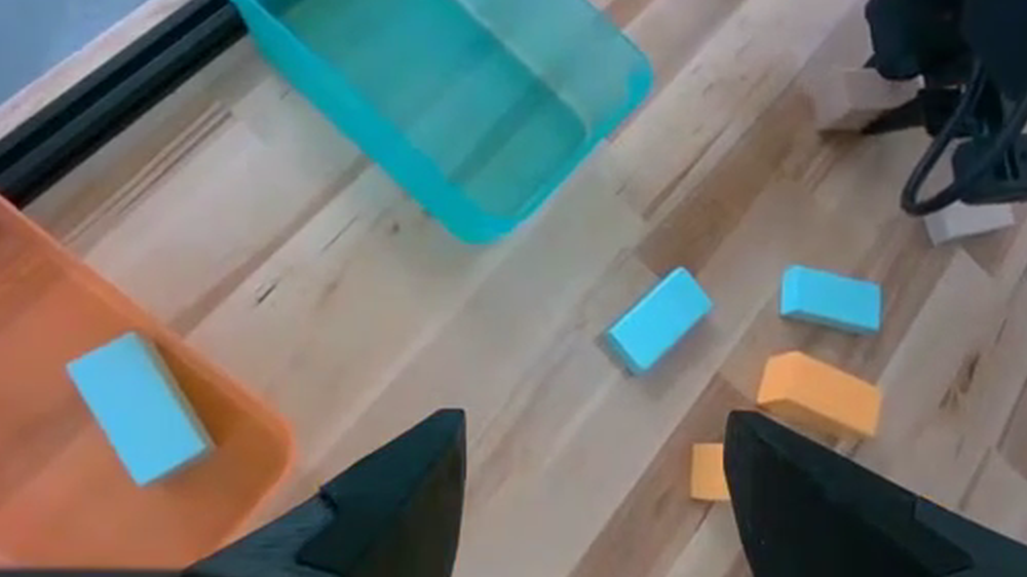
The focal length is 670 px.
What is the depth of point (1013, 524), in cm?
42.1
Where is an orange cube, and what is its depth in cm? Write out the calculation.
Pixel: (814, 395)
Edge pixels: (762, 374), (879, 421)
Span in pixels = √((879 − 762)² + (421 − 374)²) = 126 px
True span ≈ 6.9 cm
Distance = focal length × true span ÷ span in pixels = 670 × 6.9 ÷ 126 = 36.7 cm
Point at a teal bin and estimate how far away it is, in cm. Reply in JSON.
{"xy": [448, 48], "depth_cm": 38.2}
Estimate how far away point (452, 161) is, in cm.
37.1
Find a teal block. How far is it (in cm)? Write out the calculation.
Pixel: (832, 300)
Edge pixels: (782, 288), (880, 311)
Span in pixels = √((880 − 782)² + (311 − 288)²) = 101 px
True span ≈ 6.4 cm
Distance = focal length × true span ÷ span in pixels = 670 × 6.4 ÷ 101 = 42.5 cm
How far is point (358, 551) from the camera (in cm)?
6.1
